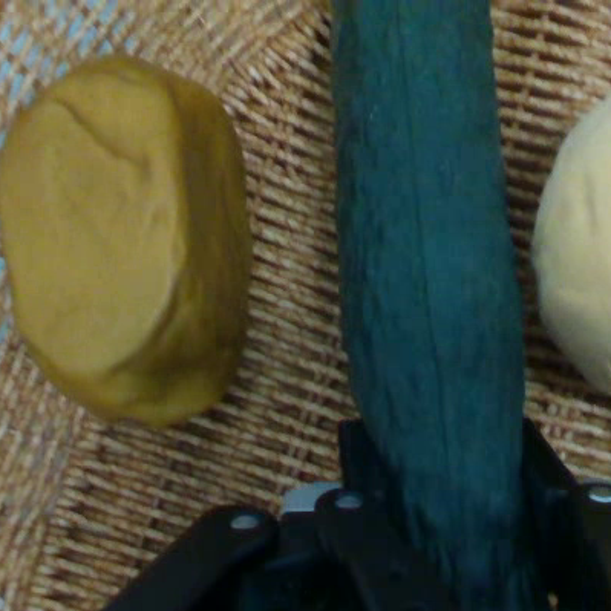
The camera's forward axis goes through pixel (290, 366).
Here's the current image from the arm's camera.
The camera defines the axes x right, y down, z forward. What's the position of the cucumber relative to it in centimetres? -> (2.4, -2.6, 17.5)
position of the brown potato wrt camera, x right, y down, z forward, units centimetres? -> (-3.5, -2.8, 20.3)
